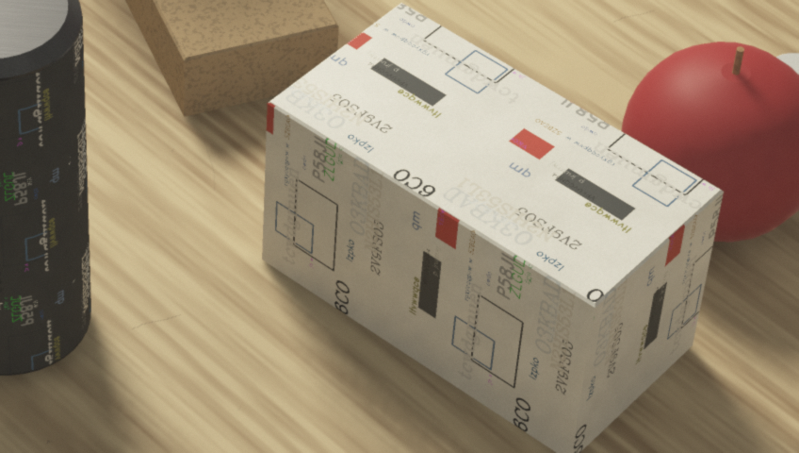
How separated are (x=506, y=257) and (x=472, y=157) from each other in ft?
0.135

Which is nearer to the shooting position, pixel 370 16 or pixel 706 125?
pixel 706 125

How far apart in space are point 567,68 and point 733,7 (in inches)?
2.91

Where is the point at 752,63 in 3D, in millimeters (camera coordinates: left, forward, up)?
(-116, 904, 53)

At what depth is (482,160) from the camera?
85.0cm

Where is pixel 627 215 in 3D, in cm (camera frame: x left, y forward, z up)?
(-6.9, 83.7, 0.3)

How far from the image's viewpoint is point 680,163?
89.4cm

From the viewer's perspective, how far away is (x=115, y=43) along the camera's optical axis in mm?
985

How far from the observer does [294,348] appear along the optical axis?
2.912 feet

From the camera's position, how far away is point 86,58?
0.979m

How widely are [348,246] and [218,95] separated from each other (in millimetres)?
108

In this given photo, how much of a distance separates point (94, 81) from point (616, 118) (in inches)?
7.27

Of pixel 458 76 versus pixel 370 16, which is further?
pixel 370 16

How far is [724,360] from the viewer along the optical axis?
2.936ft

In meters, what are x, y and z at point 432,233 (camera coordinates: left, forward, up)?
(-0.010, 0.843, -0.002)

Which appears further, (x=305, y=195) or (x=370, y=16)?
(x=370, y=16)

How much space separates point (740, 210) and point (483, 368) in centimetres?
10.4

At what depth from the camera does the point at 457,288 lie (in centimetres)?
85.0

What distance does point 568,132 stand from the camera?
861mm

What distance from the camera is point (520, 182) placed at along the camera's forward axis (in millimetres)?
844

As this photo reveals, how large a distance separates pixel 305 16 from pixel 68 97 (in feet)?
0.574
